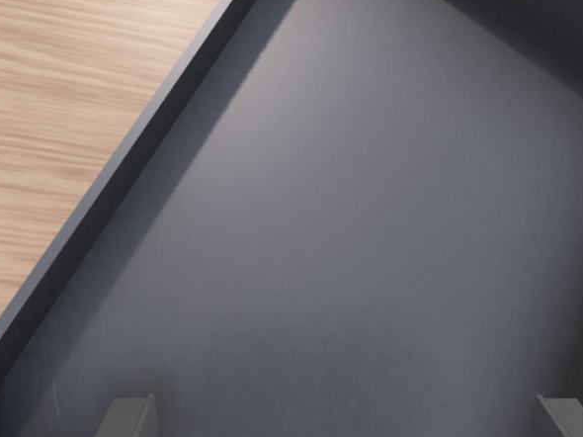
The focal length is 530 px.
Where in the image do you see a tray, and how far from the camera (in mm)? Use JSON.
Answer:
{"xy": [355, 228], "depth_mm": 149}

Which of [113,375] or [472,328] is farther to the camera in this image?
[472,328]

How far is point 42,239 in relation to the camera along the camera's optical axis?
5.14 inches

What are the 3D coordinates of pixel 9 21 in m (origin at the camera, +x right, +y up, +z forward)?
(-0.073, 0.051, 0.136)

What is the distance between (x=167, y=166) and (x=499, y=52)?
11.3 cm

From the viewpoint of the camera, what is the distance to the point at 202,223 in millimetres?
138

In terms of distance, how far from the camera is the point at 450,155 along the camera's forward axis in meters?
0.16

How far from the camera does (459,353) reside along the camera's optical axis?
0.15m

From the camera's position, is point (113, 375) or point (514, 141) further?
point (514, 141)

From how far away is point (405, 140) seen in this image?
0.16m

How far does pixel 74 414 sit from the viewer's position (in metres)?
0.12

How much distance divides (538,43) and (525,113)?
27 millimetres

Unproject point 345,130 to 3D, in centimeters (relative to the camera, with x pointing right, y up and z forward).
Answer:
(1.6, 2.6, 15.3)

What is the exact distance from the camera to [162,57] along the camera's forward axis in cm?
14.5

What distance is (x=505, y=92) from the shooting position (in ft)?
0.56

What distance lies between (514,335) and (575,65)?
0.10m

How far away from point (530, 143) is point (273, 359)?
0.11 m
